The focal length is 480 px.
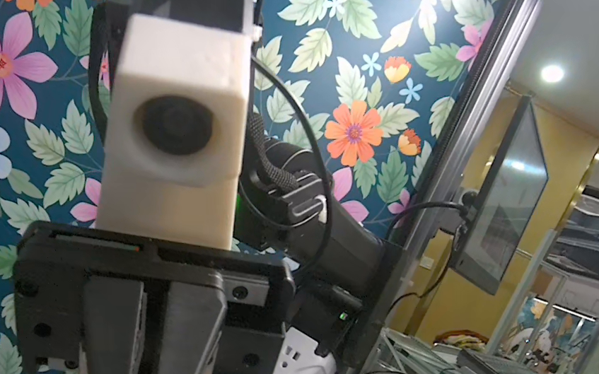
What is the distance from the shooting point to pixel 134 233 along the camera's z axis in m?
0.176

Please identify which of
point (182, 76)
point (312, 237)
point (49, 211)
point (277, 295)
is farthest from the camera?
point (49, 211)

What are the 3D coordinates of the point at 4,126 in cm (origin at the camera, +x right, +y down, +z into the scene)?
(-42.0, -8.3, 63.2)

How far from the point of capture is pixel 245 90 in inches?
4.82

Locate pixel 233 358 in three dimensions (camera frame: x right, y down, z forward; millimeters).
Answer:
(-26, 64, 180)

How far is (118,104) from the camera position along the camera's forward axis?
117mm

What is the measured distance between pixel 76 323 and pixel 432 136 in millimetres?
711

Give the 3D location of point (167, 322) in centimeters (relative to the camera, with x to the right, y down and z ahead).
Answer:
(-4.2, 4.1, 14.3)

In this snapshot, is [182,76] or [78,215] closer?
[182,76]

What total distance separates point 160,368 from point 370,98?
0.680 metres

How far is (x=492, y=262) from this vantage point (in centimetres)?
79.8

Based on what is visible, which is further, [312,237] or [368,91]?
[368,91]

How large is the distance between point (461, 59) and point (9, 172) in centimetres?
68.6

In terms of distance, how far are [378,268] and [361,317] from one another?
50 mm

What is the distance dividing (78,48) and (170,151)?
61.9cm

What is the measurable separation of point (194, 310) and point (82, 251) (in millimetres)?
46

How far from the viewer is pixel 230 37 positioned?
125 mm

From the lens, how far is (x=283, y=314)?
185 millimetres

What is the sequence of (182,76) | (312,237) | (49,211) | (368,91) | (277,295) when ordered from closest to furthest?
(182,76), (277,295), (312,237), (49,211), (368,91)

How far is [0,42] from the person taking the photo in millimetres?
628

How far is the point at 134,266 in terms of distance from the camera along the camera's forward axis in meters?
0.156

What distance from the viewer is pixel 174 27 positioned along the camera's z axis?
12.2cm

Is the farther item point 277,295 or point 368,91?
point 368,91
